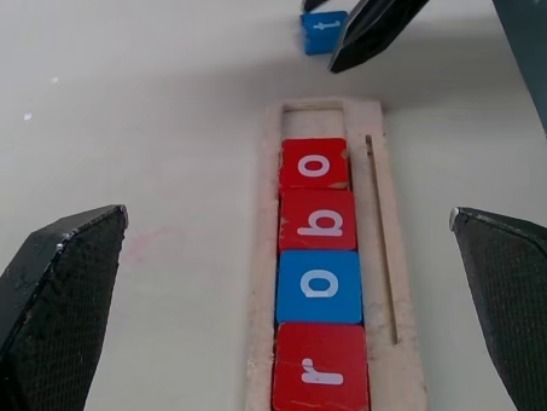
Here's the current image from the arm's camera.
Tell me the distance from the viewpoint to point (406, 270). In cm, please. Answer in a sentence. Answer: From where the picture was taken, point (406, 270) is about 18.1 cm away.
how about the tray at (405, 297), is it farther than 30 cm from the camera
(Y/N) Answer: N
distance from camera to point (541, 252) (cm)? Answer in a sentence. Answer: The camera is separated from point (541, 252) by 7.6 cm.
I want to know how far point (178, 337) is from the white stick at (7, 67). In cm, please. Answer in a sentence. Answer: No white stick in view, so I can't say.
